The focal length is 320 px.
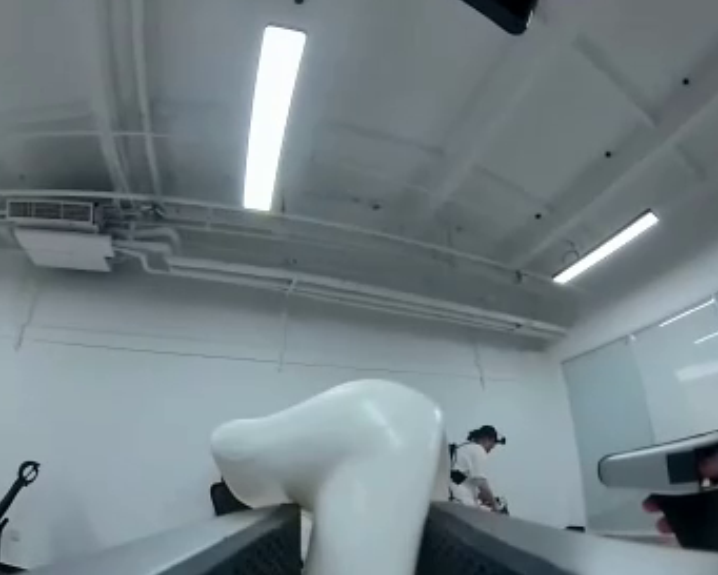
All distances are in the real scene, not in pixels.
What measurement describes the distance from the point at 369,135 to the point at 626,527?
17.132 feet

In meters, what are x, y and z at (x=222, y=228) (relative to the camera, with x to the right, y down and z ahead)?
(-1.242, -0.570, 2.825)

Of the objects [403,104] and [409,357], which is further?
[409,357]

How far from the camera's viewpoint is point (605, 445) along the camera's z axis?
3.209 m

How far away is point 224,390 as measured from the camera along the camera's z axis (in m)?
2.595

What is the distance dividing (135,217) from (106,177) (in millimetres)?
488

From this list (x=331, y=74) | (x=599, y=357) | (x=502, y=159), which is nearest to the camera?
(x=331, y=74)

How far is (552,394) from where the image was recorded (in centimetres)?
411.6

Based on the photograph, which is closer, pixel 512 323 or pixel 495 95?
pixel 495 95

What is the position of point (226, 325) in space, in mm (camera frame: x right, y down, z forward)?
(-1287, 339, 2934)

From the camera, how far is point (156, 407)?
229.5cm

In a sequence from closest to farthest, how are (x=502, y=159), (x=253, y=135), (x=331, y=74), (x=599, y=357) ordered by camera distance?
(x=253, y=135) → (x=331, y=74) → (x=502, y=159) → (x=599, y=357)

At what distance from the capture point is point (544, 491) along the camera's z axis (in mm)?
3188

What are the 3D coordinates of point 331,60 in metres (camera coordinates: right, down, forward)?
(-0.190, -1.691, 2.187)

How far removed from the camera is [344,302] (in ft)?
10.335

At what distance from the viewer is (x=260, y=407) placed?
8.650 ft

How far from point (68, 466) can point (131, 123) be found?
281.0 cm

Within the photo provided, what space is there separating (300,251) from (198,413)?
1952 mm

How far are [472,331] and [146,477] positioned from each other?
4030 mm

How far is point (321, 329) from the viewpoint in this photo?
330.0 cm

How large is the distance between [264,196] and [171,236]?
1.113 m

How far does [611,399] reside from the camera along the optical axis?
3340 millimetres

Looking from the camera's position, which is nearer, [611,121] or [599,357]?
[611,121]
